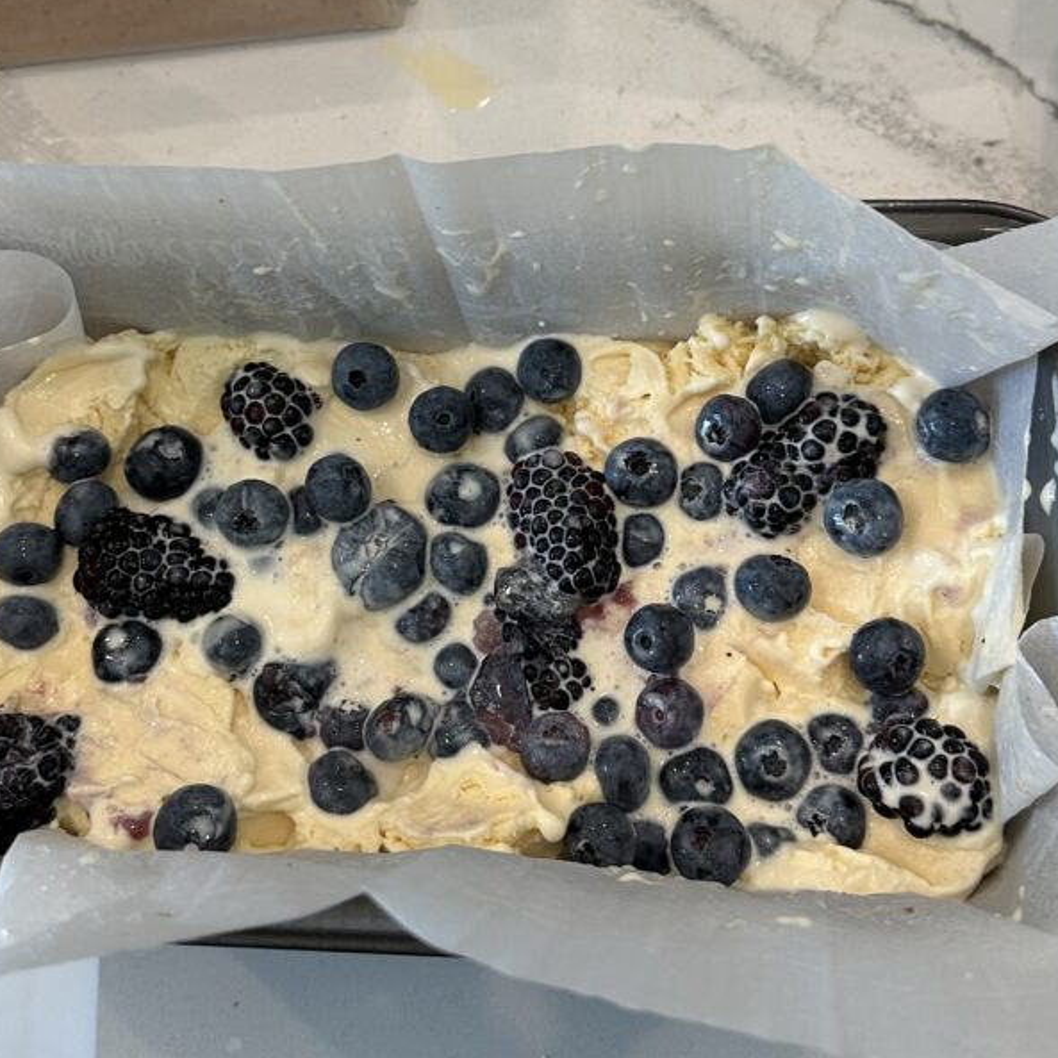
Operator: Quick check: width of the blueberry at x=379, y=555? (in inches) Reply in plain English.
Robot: Around 0.7 inches, I'd say.
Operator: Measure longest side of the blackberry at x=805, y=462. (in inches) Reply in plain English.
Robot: Best guess, 1.3 inches.
